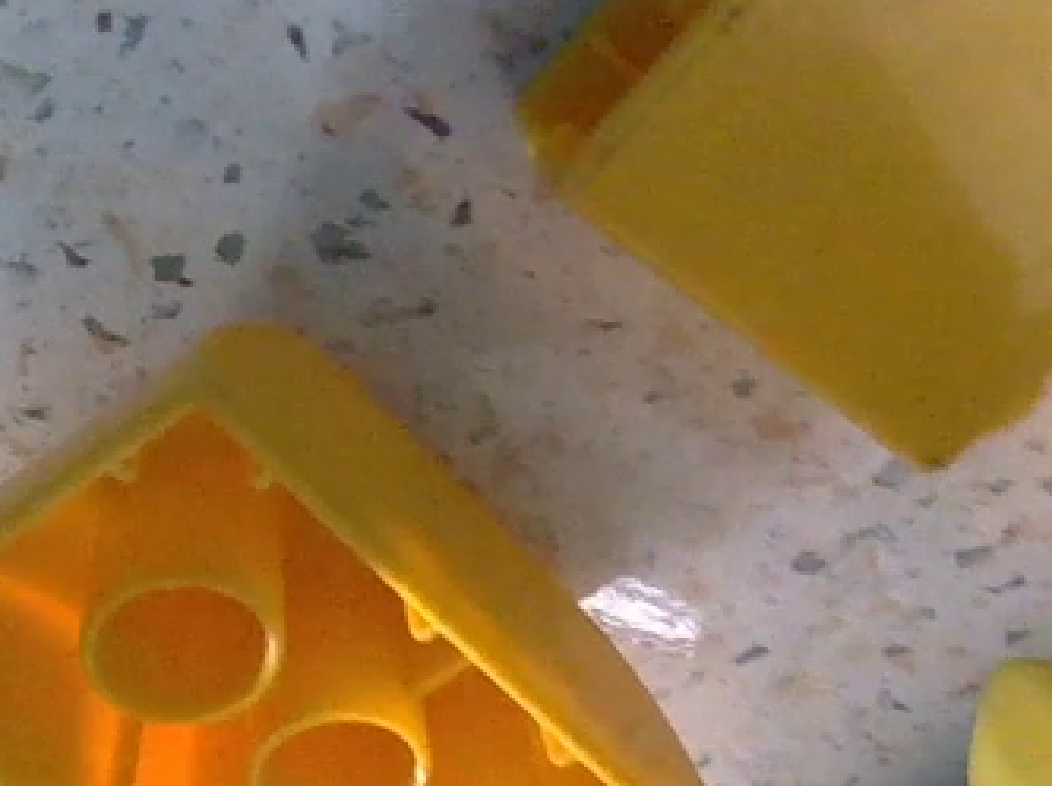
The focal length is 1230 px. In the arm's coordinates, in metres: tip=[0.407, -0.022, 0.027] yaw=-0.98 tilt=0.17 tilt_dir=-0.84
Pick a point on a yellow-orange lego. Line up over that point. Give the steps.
Yellow-orange lego: pixel (304, 696)
Spot straight below the gripper: (474, 718)
Error right in the image ~ -0.012 m
Error up in the image ~ 0.014 m
Image right, in the arm's axes = (cos(yaw), sin(yaw)) = (cos(-0.98), sin(-0.98)) = (0.557, -0.830)
Image up, in the arm's axes = (-sin(yaw), cos(yaw)) = (0.830, 0.557)
Move = error right * image right + error up * image up = -0.012 * (0.557, -0.830) + 0.014 * (0.830, 0.557) = (0.005, 0.018) m
Target = tip + move = (0.407, -0.022) + (0.005, 0.018) = (0.412, -0.004) m
Distance to move = sqrt(0.005**2 + 0.018**2) = 0.019 m
Lined up already (within 0.02 m)? 0.019 < 0.02, so yes
